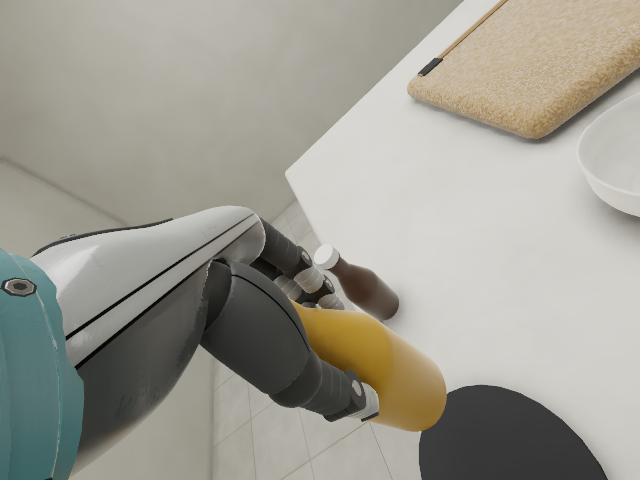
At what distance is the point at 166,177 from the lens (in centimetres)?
203.3

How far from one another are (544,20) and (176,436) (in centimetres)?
208.4

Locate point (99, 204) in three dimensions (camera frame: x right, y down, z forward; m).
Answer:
(-1.639, -0.264, 2.001)

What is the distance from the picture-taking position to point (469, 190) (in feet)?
1.694

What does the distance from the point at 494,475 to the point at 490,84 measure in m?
0.655

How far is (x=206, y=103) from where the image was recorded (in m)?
1.846

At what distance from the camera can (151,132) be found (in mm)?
1846

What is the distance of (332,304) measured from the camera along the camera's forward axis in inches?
6.80

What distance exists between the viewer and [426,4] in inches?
74.92

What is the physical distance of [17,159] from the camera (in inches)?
67.57

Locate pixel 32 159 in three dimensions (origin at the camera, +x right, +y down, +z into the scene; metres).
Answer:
(-1.857, -0.520, 1.739)

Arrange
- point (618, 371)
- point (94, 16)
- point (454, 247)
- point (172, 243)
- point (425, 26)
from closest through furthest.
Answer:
point (172, 243), point (618, 371), point (454, 247), point (94, 16), point (425, 26)

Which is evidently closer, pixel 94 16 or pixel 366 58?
pixel 94 16

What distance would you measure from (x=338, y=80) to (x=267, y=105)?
1.849 feet

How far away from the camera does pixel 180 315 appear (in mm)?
63

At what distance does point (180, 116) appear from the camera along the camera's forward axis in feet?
6.050

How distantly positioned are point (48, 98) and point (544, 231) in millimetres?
2435

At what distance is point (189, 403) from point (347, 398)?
1.870 meters

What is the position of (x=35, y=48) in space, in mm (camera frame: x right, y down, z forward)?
(-1560, -1050, 1475)

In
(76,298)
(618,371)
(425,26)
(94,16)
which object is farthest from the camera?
(425,26)

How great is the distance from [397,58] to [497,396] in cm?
236.1

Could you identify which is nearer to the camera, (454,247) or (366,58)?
(454,247)

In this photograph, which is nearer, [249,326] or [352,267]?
[249,326]
